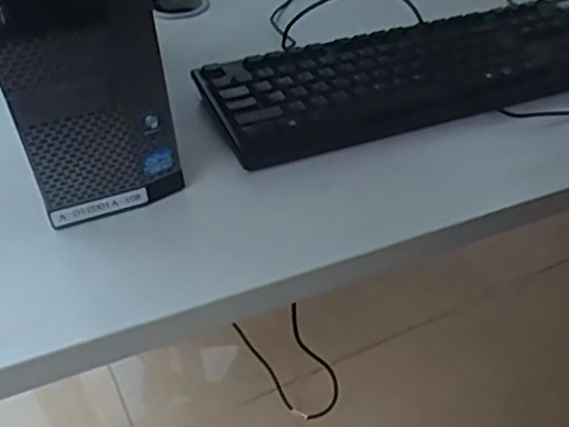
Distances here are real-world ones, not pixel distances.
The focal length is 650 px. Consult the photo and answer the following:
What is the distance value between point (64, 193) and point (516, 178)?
31.7cm

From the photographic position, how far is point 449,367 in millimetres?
1211

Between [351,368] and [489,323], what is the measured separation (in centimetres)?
28.8

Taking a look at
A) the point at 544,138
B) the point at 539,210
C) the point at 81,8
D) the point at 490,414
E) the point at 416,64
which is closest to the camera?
the point at 81,8

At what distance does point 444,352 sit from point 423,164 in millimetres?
822

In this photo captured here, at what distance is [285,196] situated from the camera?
482mm

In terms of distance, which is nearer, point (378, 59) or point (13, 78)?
point (13, 78)

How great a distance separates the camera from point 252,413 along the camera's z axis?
3.806 ft

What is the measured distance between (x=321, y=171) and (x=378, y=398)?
79.6 centimetres

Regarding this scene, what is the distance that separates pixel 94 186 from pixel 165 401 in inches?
31.36

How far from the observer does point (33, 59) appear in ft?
1.25

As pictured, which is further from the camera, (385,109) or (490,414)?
(490,414)

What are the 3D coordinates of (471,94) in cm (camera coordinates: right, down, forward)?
(15.7, -10.0, 54.3)

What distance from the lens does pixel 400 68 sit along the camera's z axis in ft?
1.84

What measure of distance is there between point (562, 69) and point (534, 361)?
2.615 ft

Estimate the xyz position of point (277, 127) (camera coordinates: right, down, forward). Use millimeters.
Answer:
(-4, -65, 500)

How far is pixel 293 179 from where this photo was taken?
19.08 inches

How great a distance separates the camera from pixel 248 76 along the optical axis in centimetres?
55.8

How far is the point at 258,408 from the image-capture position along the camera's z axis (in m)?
1.16

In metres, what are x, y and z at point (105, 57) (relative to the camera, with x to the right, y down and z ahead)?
(-0.103, -0.090, 0.395)

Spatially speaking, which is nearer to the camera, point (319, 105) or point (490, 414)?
point (319, 105)

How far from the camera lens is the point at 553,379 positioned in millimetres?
1195

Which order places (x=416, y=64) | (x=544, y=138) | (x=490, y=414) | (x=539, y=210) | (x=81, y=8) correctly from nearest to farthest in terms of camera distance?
1. (x=81, y=8)
2. (x=539, y=210)
3. (x=544, y=138)
4. (x=416, y=64)
5. (x=490, y=414)
